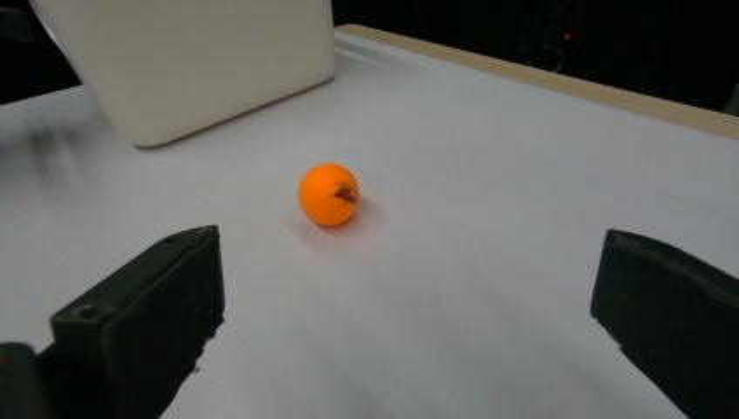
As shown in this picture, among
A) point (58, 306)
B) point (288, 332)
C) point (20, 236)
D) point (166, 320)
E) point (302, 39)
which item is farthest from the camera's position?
point (302, 39)

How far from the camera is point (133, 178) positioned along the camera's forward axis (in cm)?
32.6

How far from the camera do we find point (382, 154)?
1.041 ft

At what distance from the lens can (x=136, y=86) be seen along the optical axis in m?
0.318

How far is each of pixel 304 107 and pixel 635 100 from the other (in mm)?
319

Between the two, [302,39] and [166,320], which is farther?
[302,39]

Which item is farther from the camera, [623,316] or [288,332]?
[288,332]

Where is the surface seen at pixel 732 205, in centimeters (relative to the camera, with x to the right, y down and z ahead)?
(22.7, -0.3, 23.4)

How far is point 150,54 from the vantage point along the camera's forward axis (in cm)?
31.3

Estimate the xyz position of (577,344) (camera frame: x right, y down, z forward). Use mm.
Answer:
(98, 64, 177)

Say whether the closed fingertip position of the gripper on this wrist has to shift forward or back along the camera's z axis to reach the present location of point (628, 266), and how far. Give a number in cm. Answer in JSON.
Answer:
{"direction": "back", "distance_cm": 3.7}

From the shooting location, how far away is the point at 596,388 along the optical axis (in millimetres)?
161

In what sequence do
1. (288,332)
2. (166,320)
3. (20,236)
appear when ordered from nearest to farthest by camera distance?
(166,320) < (288,332) < (20,236)

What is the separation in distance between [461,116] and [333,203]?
0.598ft

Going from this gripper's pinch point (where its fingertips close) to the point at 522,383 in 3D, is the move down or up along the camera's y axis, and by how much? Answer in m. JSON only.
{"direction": "down", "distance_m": 0.070}

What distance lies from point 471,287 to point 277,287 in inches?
4.33

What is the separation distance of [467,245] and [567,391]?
0.093 m

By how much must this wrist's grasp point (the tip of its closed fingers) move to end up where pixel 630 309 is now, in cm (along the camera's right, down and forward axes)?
(4.4, 1.4, -3.6)

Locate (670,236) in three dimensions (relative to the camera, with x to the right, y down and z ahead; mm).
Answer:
(177, 16, 220)

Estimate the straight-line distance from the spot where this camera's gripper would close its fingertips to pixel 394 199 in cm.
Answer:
16.0

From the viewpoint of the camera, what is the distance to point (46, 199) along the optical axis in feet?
1.036

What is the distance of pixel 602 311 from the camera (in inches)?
3.26

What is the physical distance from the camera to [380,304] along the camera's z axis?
20.5 cm

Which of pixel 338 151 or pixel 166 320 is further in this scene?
pixel 338 151

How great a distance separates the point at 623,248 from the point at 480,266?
5.69 inches

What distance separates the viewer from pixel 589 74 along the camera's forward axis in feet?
4.479

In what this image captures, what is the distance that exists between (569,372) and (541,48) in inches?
59.39
